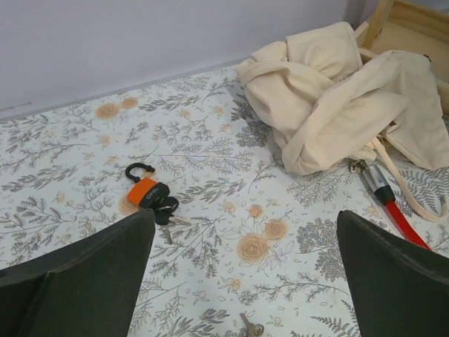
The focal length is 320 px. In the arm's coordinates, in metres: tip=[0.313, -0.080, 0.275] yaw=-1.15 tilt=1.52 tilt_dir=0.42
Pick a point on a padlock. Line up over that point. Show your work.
Padlock: pixel (142, 191)
Going straight down, the gripper lands at: (249, 331)
Offset right in the image ≈ -0.148 m
Offset up in the image ≈ 0.169 m
Image right, in the arm's axes = (cos(yaw), sin(yaw)) = (cos(-1.15), sin(-1.15)) = (0.408, -0.913)
Image up, in the arm's axes = (-sin(yaw), cos(yaw)) = (0.913, 0.408)
Move = offset right · image right + offset up · image up = -0.148 · (0.408, -0.913) + 0.169 · (0.913, 0.408) = (0.094, 0.204) m
New position = tip + move = (0.313, -0.080) + (0.094, 0.204) = (0.407, 0.124) m
Distance to move = √(0.094² + 0.204²) = 0.225 m
Lined up before the move (within 0.02 m)? 0.225 ≥ 0.02, so no
